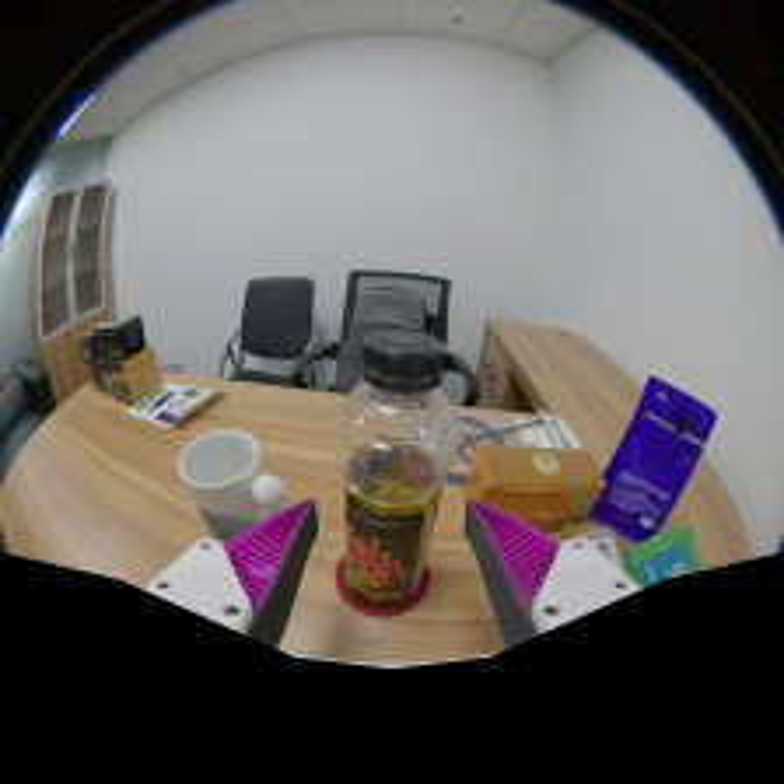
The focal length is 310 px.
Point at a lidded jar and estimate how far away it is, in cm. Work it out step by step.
Position in the image: (393, 477)
Opposite edges: (344, 465), (449, 465)
Size in pixels = 449 − 344 = 105 px
True size ≈ 5.3 cm
Depth = focal length × true size / size in pixels = 310 × 5.3 / 105 = 15.6 cm
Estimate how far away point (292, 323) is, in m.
1.371
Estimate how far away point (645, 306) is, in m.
0.746
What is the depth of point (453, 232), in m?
1.390
